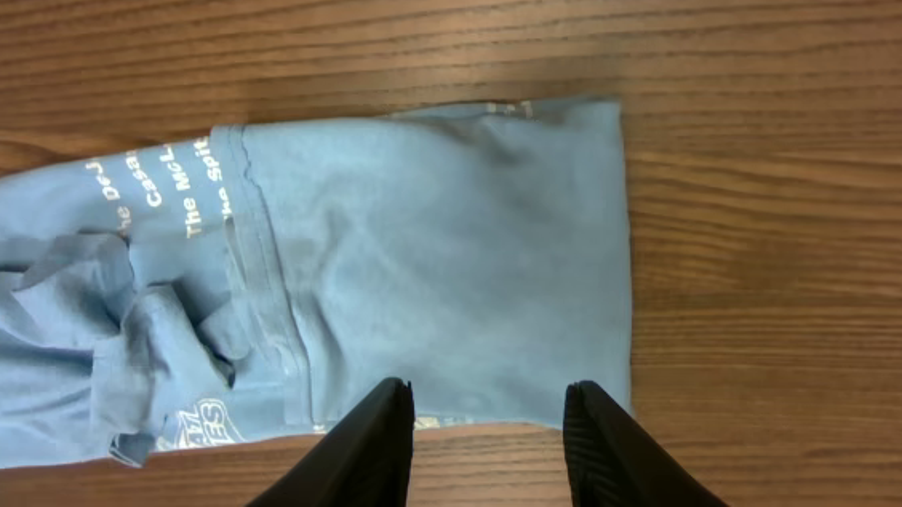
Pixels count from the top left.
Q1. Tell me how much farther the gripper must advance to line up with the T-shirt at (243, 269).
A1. 16.0 cm

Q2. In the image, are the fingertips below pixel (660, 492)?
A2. No

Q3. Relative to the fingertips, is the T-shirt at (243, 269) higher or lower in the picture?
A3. Higher

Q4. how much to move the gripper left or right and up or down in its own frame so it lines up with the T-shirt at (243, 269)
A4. Left by 12.7 cm, down by 6.5 cm

